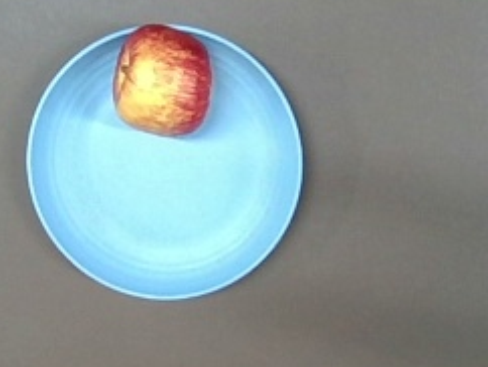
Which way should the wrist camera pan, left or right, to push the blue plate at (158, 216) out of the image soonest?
Right.
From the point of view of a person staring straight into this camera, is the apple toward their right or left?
Right.
